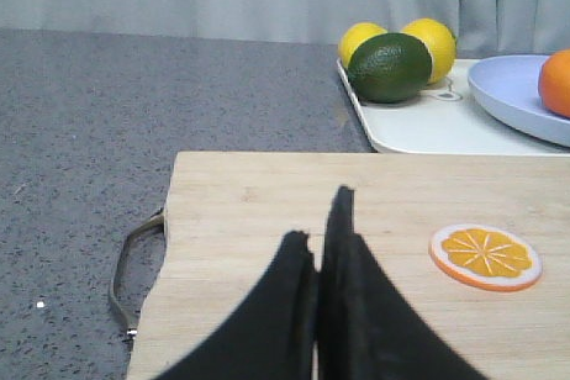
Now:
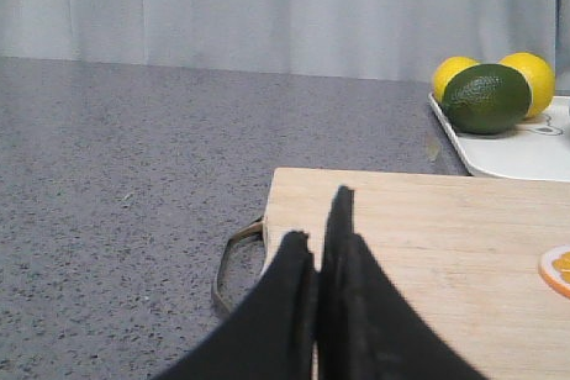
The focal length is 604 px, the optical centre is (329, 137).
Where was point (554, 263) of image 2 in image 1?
[443, 243]
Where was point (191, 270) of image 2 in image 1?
[88, 271]
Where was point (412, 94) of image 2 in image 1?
[321, 59]
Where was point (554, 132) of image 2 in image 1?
[454, 98]
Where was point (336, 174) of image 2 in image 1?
[239, 157]
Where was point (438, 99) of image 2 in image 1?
[345, 67]
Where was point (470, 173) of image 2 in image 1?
[373, 148]
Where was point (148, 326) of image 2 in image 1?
[42, 336]
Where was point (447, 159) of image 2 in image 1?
[352, 132]
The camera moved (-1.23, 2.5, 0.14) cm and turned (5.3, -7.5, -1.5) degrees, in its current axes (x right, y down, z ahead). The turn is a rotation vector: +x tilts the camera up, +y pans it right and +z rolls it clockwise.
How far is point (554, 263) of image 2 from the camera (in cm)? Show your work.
Match in image 1: (443, 243)
Lens distortion: small
Corrected for the turn = (443, 243) rotated by (-5.3, 7.5, 1.5) degrees = (527, 311)
Parallax in y = 311 − 263 = 48 px
Pixels from centre = 311 − 137 = 174 px
Depth = (focal length × move down − pixels from centre × move ahead) ÷ parallax = (604 × 2.5 − 174 × 0.14) ÷ 48 = (1510 − 24.36) ÷ 48 = 1485.64 ÷ 48 = 31.0 cm
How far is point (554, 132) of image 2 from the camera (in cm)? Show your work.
Match in image 1: (454, 98)
Lens distortion: small
Corrected for the turn = (454, 98) rotated by (-5.3, 7.5, 1.5) degrees = (539, 158)
Parallax in y = 158 − 132 = 26 px
Pixels from centre = 158 − 137 = 21 px
Depth = (focal length × move down − pixels from centre × move ahead) ÷ parallax = (604 × 2.5 − 21 × 0.14) ÷ 26 = (1510 − 2.94) ÷ 26 = 1507.06 ÷ 26 = 58.0 cm
